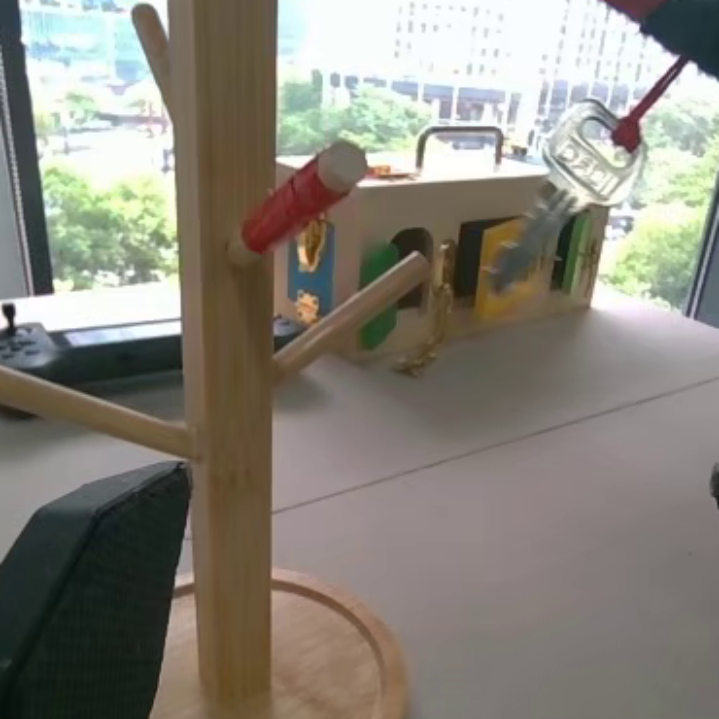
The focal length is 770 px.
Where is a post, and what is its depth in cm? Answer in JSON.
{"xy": [220, 43], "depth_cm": 17.8}
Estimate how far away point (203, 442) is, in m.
0.219
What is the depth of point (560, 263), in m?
0.716
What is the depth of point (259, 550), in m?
0.245
